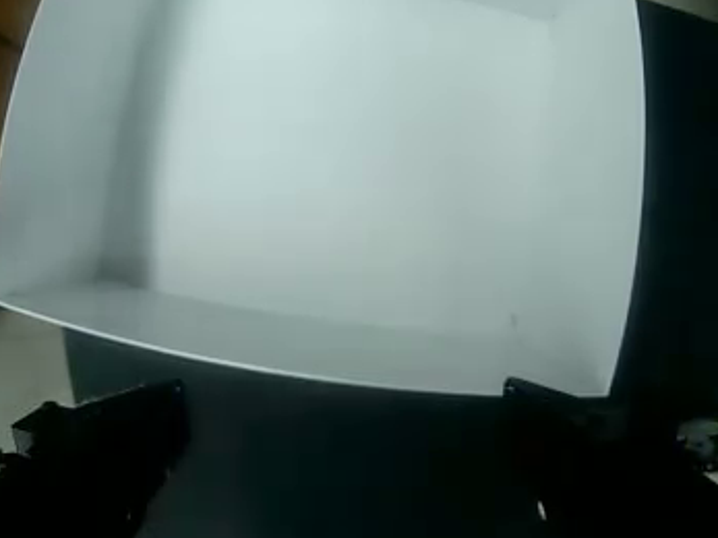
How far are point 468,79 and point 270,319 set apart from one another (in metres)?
0.249

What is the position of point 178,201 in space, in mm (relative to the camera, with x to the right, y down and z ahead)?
(-146, -53, 332)

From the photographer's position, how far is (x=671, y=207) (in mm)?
351

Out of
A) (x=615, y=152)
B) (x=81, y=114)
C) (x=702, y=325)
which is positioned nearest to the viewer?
(x=615, y=152)

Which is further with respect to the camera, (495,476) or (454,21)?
(495,476)

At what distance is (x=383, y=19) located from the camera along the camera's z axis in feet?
1.061

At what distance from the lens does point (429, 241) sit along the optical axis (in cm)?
34.2

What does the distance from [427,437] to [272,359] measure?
19.7 centimetres

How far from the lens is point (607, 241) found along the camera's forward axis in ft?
0.773

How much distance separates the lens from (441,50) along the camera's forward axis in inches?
12.90

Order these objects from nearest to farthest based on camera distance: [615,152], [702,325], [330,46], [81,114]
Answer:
[615,152] < [81,114] < [330,46] < [702,325]

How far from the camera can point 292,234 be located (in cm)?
33.8

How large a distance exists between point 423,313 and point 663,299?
0.251 metres

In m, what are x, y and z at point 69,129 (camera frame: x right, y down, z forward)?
(-0.209, -0.097, 0.254)

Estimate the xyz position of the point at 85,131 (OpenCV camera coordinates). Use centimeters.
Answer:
(-20.9, -10.2, 27.5)

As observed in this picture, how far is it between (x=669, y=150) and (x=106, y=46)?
0.521 metres

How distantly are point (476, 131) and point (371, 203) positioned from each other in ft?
0.348

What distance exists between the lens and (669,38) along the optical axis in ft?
1.103

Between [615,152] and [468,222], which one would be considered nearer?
[615,152]

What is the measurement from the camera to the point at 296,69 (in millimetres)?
325

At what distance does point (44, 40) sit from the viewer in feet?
0.644

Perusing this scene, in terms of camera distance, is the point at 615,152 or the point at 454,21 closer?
the point at 615,152

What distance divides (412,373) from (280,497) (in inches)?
8.66
